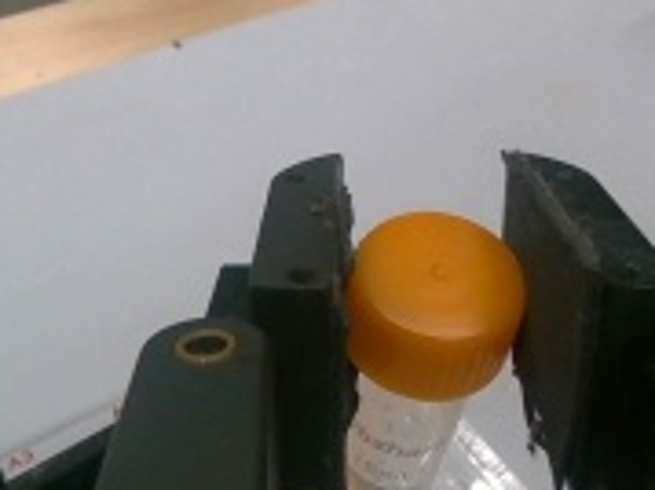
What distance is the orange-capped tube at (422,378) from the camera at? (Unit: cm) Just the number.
9.5
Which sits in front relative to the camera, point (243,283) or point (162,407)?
point (162,407)
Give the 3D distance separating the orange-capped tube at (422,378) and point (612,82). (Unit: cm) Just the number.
36.7
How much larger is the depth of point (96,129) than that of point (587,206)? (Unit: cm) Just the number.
27.3
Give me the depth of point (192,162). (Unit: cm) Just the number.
35.3
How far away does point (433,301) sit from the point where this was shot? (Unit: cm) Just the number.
9.5
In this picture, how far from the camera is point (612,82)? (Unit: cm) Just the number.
41.8
